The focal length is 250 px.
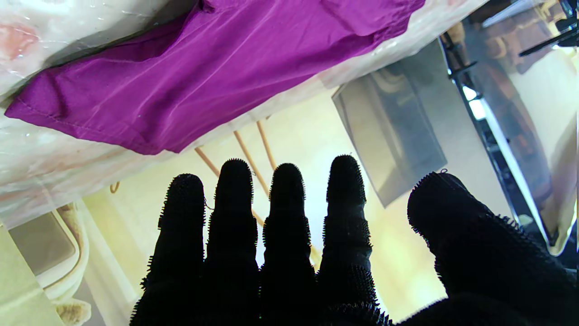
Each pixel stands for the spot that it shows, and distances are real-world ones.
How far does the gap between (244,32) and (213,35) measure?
2.6 centimetres

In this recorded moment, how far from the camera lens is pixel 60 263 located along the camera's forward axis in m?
0.404

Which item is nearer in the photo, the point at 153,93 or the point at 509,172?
the point at 153,93

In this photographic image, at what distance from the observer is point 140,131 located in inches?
10.42

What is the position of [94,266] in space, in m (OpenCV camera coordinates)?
(-0.332, 0.175, 0.426)

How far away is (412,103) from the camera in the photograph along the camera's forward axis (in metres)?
0.846

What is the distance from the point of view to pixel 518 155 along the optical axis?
1.290 m

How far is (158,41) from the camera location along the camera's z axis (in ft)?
0.493

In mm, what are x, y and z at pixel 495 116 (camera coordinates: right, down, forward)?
(1090, -258, 1276)

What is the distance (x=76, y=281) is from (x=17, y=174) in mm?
269

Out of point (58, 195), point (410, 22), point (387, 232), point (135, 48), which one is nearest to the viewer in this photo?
point (135, 48)

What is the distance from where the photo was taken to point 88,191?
39.4 cm

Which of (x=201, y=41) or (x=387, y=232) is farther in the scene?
(x=387, y=232)

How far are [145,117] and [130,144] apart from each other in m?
0.050

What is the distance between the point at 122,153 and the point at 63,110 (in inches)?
6.75

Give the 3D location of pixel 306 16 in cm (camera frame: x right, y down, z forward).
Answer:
(2.0, -14.3, 23.6)

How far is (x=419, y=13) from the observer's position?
0.432 metres

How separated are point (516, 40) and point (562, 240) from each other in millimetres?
1162

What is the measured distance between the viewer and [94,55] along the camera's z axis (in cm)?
14.2

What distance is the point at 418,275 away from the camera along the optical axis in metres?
0.724

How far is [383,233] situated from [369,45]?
1.754 feet

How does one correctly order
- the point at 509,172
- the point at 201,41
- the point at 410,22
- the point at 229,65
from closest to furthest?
the point at 201,41 < the point at 229,65 < the point at 410,22 < the point at 509,172

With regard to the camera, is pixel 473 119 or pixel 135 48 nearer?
pixel 135 48
